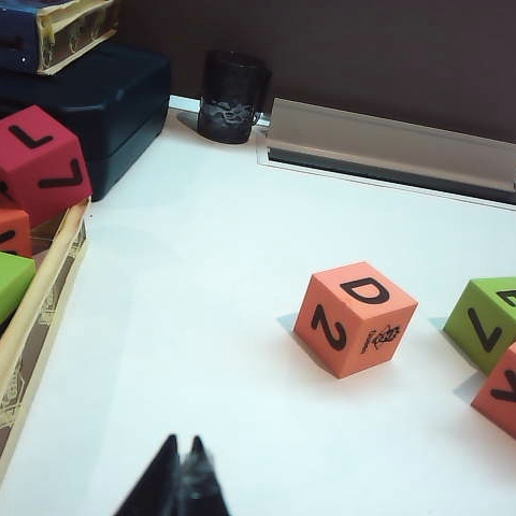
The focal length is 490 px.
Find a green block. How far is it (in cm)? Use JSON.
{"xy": [497, 309], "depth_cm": 33.6}
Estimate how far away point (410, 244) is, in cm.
49.6
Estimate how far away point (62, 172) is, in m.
0.325
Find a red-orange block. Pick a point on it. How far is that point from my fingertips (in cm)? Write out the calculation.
Where the fingertips would meet: pixel (182, 455), depth ~ 9.5 cm
Red-orange block: pixel (29, 155), depth ~ 30.6 cm
Forward = object depth - fingertip depth = 30.6 - 9.5 = 21.1 cm
Right of the fingertips ~ -11.6 cm
Down from the fingertips ~ -10.3 cm
Straight-line distance = sqrt(forward**2 + right**2 + down**2) = sqrt(21.1**2 + (-11.6)**2 + (-10.3)**2) = 26.2 cm
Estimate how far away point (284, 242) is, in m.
0.454
